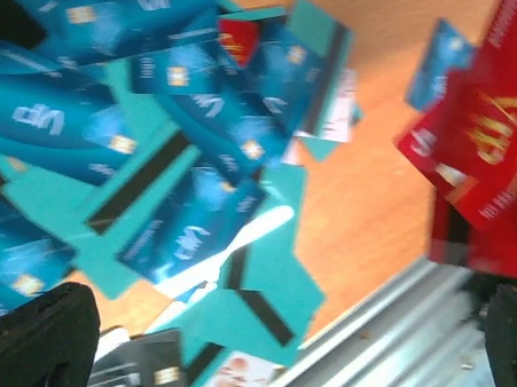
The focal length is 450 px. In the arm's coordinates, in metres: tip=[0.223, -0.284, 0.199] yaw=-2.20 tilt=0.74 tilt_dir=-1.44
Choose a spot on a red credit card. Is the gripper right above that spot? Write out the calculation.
Red credit card: at (240, 34)
Spot straight below the gripper: (110, 218)
Gap right in the picture ≈ 0.072 m
Gap up in the picture ≈ 0.113 m
Picture right, in the arm's axes = (cos(yaw), sin(yaw)) = (cos(-2.20), sin(-2.20)) = (-0.589, -0.808)
Picture up, in the arm's axes = (-sin(yaw), cos(yaw)) = (0.808, -0.589)
Move = gap right · picture right + gap up · picture up = 0.072 · (-0.589, -0.808) + 0.113 · (0.808, -0.589) = (0.049, -0.125) m
Target = tip + move = (0.223, -0.284) + (0.049, -0.125) = (0.272, -0.409) m
Length of the move = √(0.049² + (-0.125)²) = 0.134 m
Lined up (within 0.02 m)? 0.134 ≥ 0.02, so no
